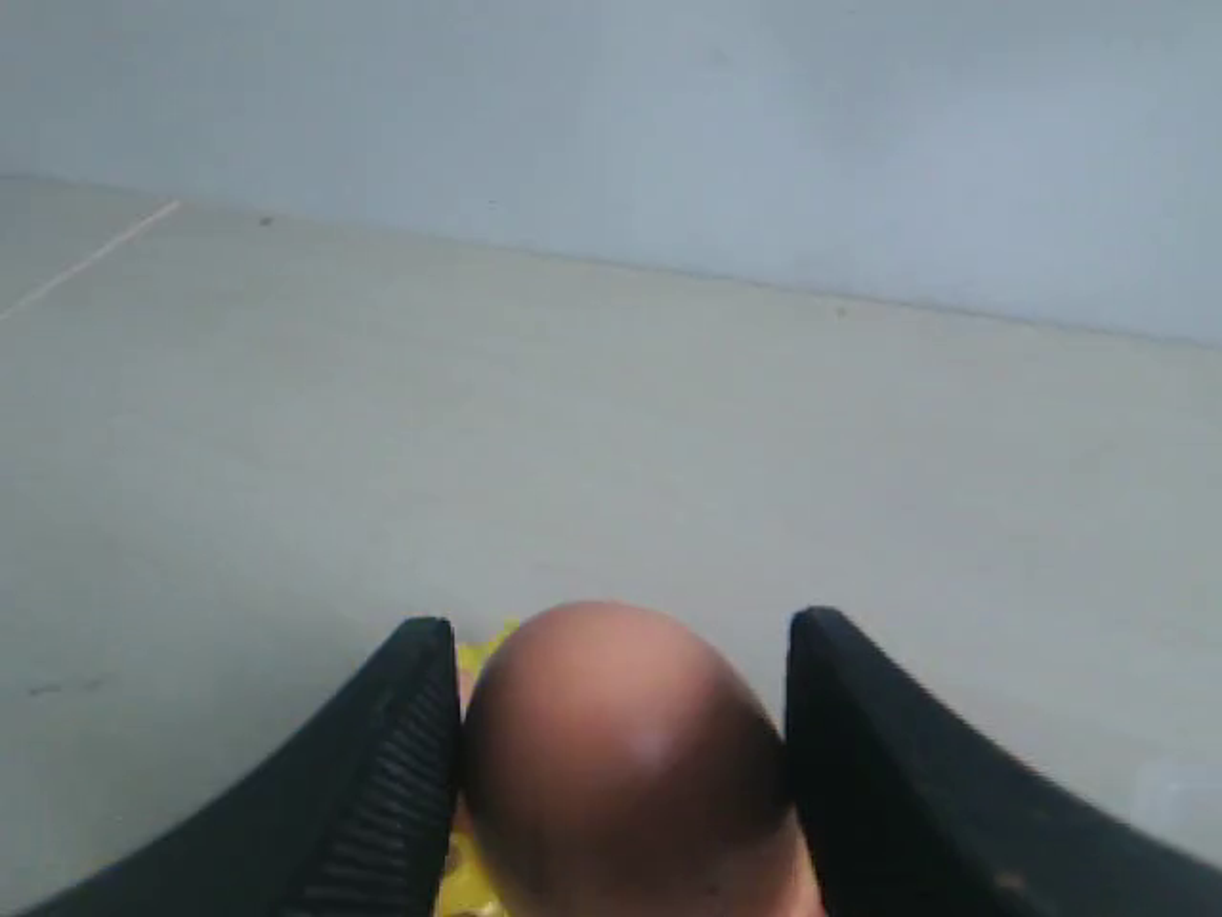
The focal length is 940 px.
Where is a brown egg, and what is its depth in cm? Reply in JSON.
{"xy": [625, 763], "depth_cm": 10.0}
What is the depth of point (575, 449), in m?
0.434
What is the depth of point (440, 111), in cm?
54.9
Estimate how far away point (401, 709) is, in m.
0.093
